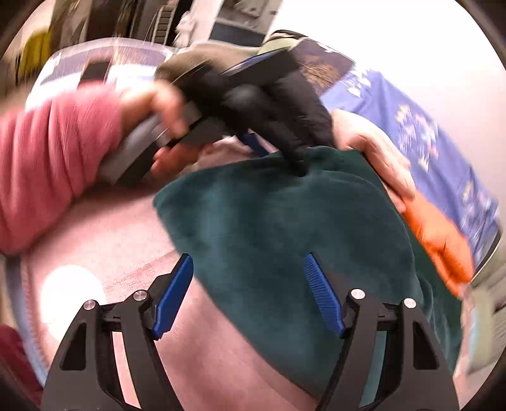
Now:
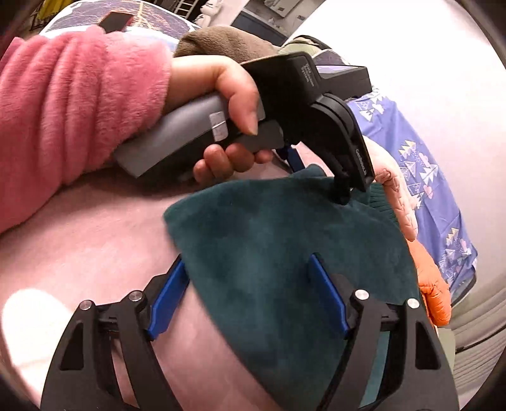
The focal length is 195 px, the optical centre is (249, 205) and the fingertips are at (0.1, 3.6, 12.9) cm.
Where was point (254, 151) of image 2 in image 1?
[200, 146]
